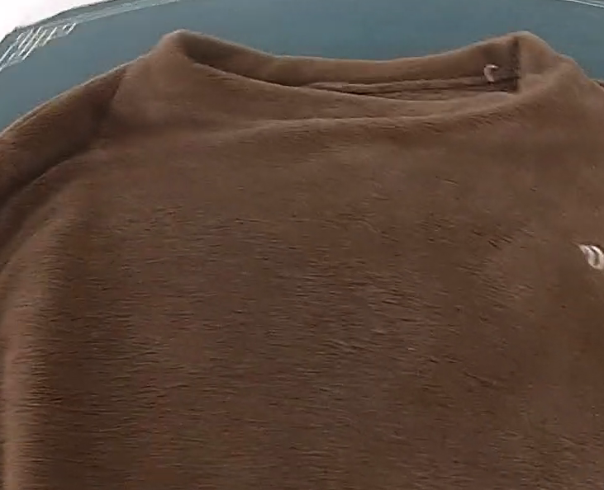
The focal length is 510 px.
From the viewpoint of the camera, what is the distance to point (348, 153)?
23.6cm

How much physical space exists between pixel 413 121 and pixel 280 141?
0.213ft

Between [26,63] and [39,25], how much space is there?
0.103m

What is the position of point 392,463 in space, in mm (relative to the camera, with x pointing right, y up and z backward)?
(26, -65, -140)

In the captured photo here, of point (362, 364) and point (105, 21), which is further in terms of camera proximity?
point (105, 21)

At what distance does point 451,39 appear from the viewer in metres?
0.370

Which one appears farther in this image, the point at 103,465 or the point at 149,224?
the point at 149,224

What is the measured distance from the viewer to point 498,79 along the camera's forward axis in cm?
27.7

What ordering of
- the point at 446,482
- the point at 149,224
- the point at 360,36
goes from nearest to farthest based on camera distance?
the point at 446,482
the point at 149,224
the point at 360,36

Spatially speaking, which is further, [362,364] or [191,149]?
[191,149]

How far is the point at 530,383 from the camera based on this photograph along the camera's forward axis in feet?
0.510

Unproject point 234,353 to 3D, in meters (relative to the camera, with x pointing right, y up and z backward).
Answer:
(-0.023, -0.036, -0.169)

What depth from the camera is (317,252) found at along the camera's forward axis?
19.8 centimetres

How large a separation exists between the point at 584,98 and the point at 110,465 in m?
0.286

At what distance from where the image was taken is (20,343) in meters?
0.172

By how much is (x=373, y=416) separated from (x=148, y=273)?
102 mm

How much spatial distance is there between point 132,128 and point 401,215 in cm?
15.1

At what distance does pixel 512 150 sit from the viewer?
0.238 meters

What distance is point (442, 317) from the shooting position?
176 millimetres

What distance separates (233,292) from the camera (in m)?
0.186

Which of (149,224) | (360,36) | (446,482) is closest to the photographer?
(446,482)

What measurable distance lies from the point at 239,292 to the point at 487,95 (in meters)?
0.183

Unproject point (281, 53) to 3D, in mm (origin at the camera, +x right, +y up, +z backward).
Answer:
(-19, 137, -345)
